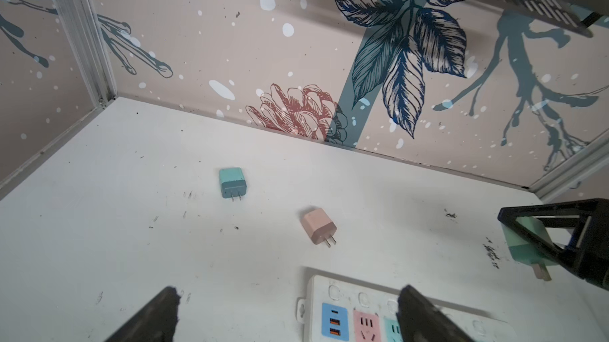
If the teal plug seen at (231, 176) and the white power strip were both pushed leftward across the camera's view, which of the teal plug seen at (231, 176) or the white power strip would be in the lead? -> the teal plug
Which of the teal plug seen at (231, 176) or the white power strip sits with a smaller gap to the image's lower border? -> the white power strip
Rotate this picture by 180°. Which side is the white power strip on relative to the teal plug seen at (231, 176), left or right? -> left
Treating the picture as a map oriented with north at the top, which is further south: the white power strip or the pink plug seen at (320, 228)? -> the white power strip
